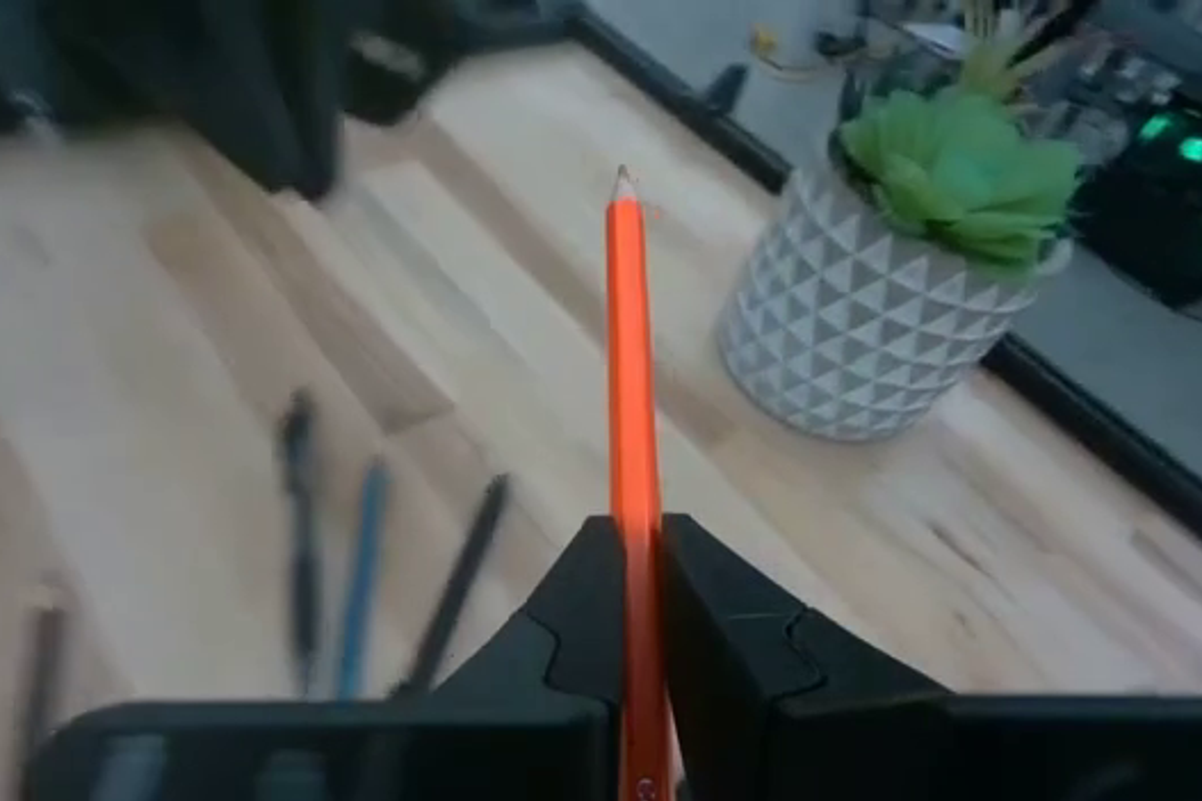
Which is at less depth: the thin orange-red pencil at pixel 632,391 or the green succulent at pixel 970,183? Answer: the thin orange-red pencil
